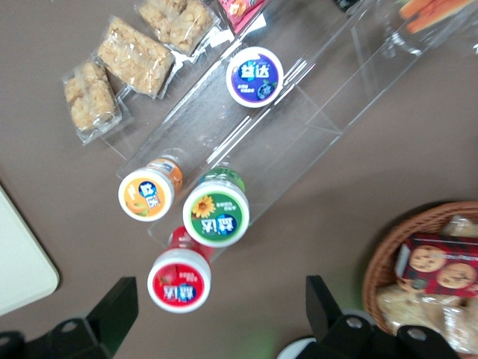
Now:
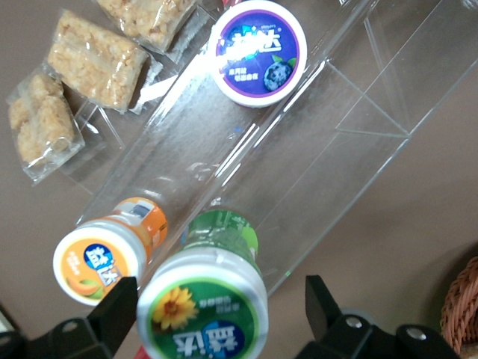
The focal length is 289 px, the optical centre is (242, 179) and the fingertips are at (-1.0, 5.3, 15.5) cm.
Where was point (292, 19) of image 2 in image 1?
[276, 60]
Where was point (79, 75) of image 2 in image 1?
[121, 67]
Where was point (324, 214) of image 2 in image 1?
[287, 176]
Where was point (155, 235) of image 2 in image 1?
[176, 185]
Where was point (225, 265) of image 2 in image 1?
[230, 187]
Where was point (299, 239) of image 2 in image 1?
[271, 191]
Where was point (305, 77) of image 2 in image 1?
[282, 92]
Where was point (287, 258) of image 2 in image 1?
[263, 201]
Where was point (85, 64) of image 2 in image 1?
[127, 59]
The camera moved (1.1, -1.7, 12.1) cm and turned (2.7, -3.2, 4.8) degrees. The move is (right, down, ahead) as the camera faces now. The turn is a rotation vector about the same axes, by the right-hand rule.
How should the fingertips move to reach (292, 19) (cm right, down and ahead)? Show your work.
Match in image 1: (276, 60)
Lens distortion: small
Without the rotation = (276, 60) rotated by (-2.7, 3.2, -4.8) degrees = (282, 72)
Shift in y = 72 − 19 = 53 px
Pixels from centre = 72 − 179 = -107 px
Depth = (focal length × move down − pixels from centre × move ahead) / shift = (289 × (-1.7) − (-107) × 12.1) / 53 = (-491.3 − (-1294.7)) / 53 = 803.4 / 53 = 15.2 cm
Right of the camera = (x − centre x) × depth / focal length = (292 − 242) × 15.2 / 289 = 2.6 cm
Down from the camera = (y − centre y) × depth / focal length = (19 − 179) × 15.2 / 289 = -8.4 cm
From the fingertips = (right, down, depth) − fingertips = (2.6, -8.4, 15.2) − (-1.0, 5.3, 15.5) = (3.6, -13.7, -0.3) cm
Would closing now pinch that exact spot? no
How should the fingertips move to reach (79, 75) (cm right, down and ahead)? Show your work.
Match in image 1: (121, 67)
Lens distortion: small
Without the rotation = (121, 67) rotated by (-2.7, 3.2, -4.8) degrees = (133, 94)
Shift in x = 133 − 79 = 54 px
Pixels from centre = 133 − 242 = -109 px
Depth = (focal length × move right − pixels from centre × move ahead) / shift = (289 × 1.1 − (-109) × 12.1) / 54 = (317.9 − (-1318.9)) / 54 = 1636.8 / 54 = 30.3 cm
Right of the camera ≈ -17.2 cm
Down from the camera ≈ -11.1 cm
From the fingertips = (right, down, depth) − fingertips = (-17.2, -11.1, 30.3) − (-1.0, 5.3, 15.5) = (-16.2, -16.4, 14.8) cm
Would closing now pinch that exact spot? no
